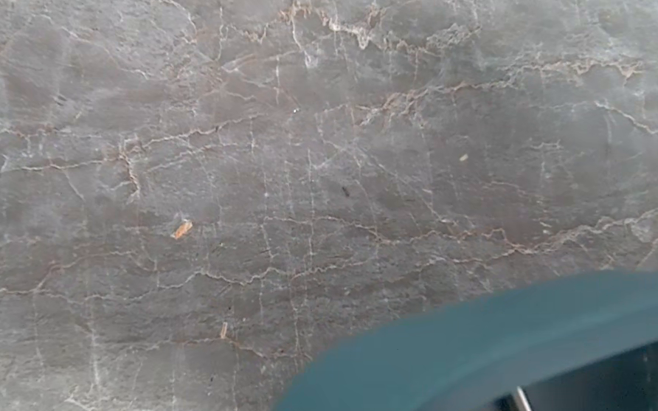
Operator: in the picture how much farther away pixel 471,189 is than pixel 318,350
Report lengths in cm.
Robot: 3.5
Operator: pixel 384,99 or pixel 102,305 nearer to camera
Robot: pixel 102,305
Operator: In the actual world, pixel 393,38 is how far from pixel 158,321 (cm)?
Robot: 15.0
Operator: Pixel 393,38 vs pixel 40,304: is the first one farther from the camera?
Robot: yes
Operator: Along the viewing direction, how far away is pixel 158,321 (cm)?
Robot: 17.5
